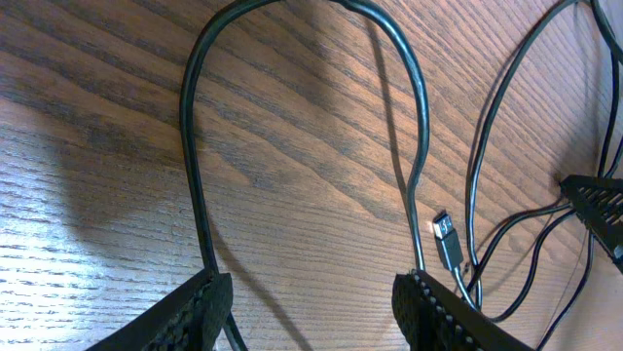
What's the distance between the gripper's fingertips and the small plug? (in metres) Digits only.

0.152

